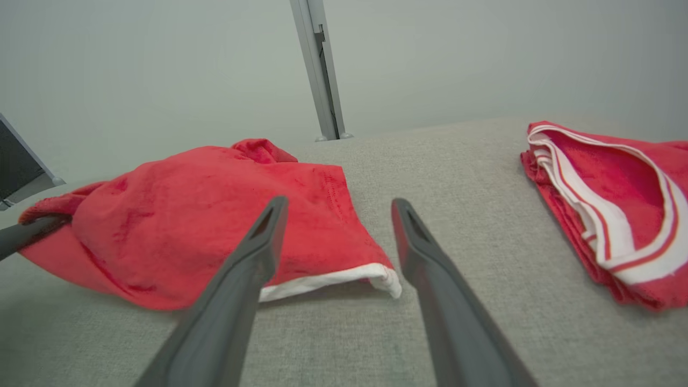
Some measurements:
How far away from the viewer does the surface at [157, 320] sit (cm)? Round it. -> 19 cm.
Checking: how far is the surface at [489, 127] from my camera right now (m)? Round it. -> 0.36 m.
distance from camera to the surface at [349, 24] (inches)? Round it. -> 22 in.
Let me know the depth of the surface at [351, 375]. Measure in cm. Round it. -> 14 cm.
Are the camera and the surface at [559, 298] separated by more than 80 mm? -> Yes.
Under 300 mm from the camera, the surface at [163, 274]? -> Yes.
